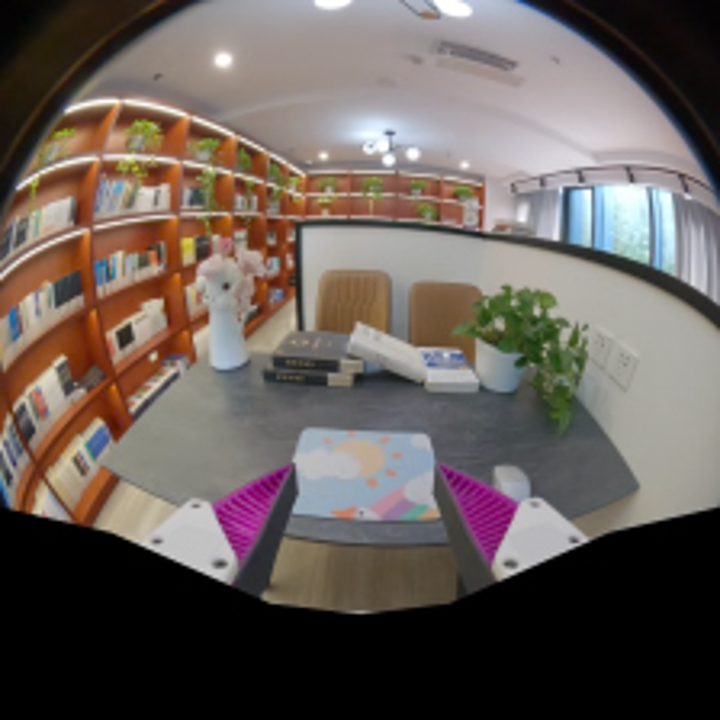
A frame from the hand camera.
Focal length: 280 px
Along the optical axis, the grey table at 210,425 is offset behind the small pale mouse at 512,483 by 6.5 in.
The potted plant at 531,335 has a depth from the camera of 20.5 in.
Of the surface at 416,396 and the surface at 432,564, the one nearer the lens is the surface at 416,396.
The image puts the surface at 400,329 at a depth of 69.4 in.
